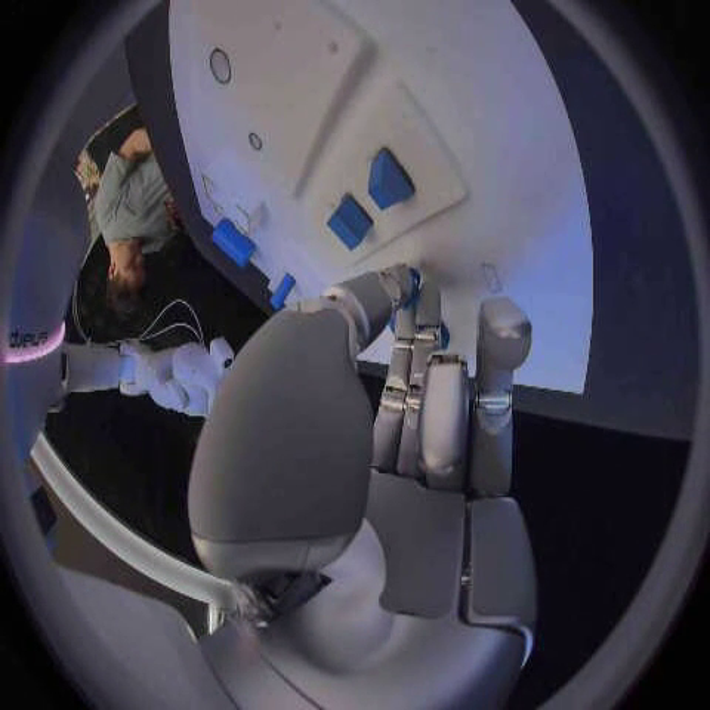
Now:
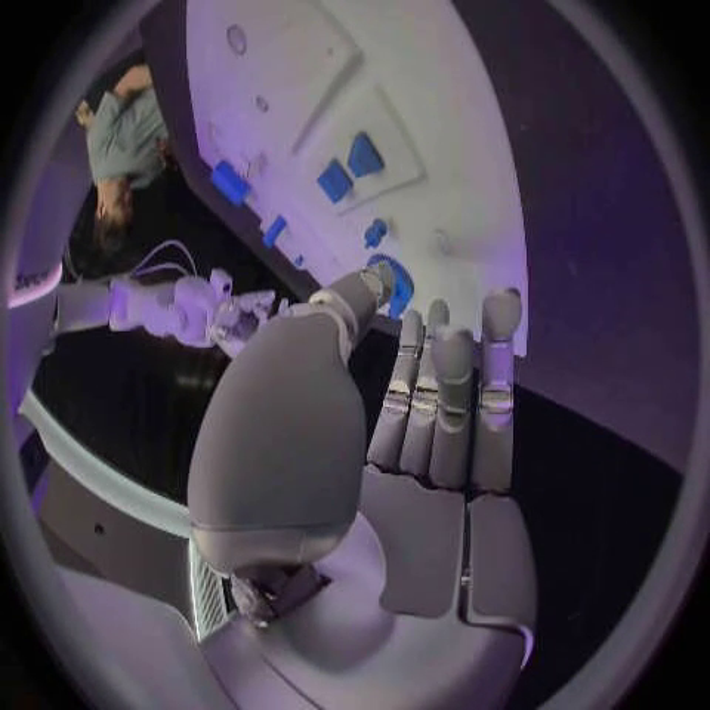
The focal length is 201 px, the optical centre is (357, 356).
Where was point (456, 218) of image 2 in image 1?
[509, 244]
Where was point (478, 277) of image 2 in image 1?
[533, 312]
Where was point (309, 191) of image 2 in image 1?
[320, 239]
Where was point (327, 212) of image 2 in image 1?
[343, 261]
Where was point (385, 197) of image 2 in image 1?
[415, 232]
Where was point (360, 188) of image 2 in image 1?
[383, 225]
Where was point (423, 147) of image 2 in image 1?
[466, 156]
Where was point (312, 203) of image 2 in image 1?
[324, 253]
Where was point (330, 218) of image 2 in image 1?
[347, 268]
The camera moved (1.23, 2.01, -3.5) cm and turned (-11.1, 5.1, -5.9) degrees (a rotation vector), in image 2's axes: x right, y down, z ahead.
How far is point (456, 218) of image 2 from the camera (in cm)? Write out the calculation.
Match in image 1: (509, 244)
Lens distortion: too large to triangulate
Depth ≈ 11.6 cm
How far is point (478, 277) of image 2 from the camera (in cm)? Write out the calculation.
Match in image 1: (533, 312)
Lens distortion: too large to triangulate
Depth ≈ 14.4 cm
